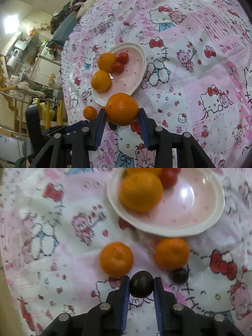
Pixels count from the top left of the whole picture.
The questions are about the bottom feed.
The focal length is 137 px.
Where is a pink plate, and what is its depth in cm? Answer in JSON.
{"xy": [195, 210], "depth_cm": 20.9}
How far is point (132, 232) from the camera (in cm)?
19.2
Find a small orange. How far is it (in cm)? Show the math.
Position in the image: (172, 253)
Edge pixels: (154, 254), (189, 254)
Size in the image = 189 - 154 = 35 px
Actual size ~ 4.5 cm
Depth = focal length * actual size / size in the image = 137 * 4.5 / 35 = 17.6 cm
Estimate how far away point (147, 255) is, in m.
0.188
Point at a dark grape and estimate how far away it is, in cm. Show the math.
Position in the image: (141, 284)
Edge pixels: (141, 270), (141, 298)
Size in the image = 298 - 270 = 28 px
Actual size ~ 2.5 cm
Depth = focal length * actual size / size in the image = 137 * 2.5 / 28 = 12.2 cm
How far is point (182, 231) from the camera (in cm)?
17.5
